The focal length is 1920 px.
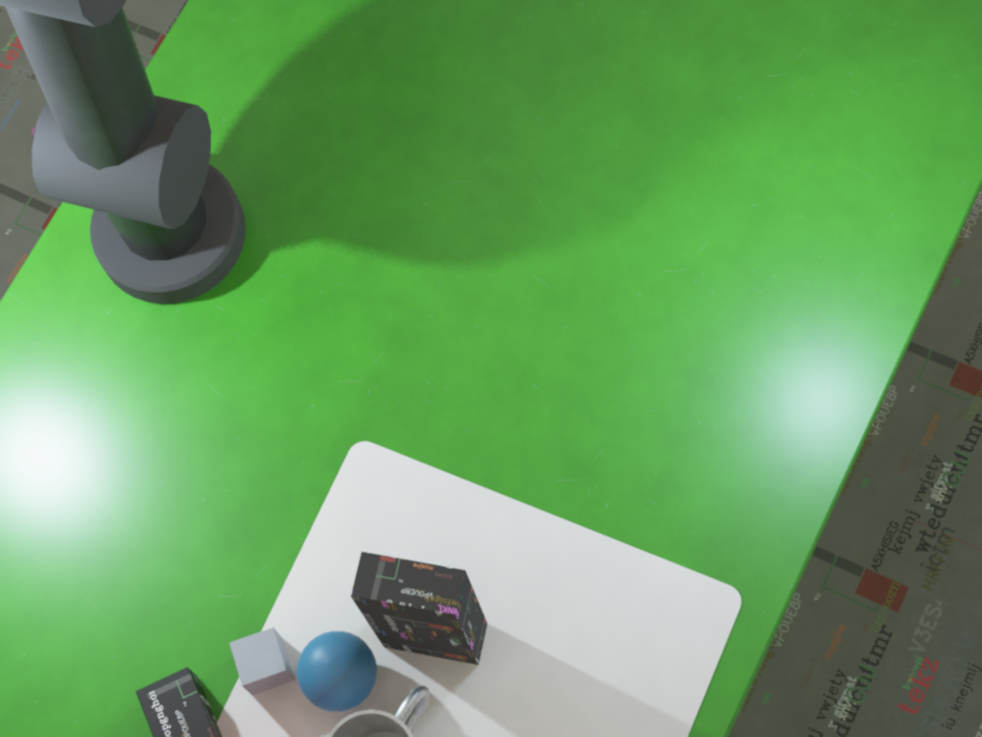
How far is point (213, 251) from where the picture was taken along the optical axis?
1752 millimetres

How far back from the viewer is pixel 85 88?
4.915 feet

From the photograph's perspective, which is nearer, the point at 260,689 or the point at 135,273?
the point at 260,689

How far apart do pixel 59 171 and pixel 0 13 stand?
1.428 metres

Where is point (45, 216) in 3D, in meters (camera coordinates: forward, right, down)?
(2.796, -0.648, -0.221)

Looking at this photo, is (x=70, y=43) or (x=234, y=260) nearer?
(x=70, y=43)

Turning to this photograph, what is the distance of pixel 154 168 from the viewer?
5.197ft

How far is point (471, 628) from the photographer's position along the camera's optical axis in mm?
1550

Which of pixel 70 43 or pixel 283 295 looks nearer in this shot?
pixel 70 43

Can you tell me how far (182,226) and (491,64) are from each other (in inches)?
13.42

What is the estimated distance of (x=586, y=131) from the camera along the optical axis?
1798mm

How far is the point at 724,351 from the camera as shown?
5.594 feet

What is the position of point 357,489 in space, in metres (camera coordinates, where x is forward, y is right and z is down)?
(1.691, -0.118, 0.107)

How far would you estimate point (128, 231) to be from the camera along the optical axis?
1.701 meters

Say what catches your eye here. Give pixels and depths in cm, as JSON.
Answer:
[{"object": "box", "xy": [420, 607], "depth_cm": 146.8}, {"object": "mug", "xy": [385, 721], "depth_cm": 156.0}]

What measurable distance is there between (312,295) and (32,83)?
1283mm

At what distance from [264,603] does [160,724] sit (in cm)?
13.9

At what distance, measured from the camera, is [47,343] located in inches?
69.83
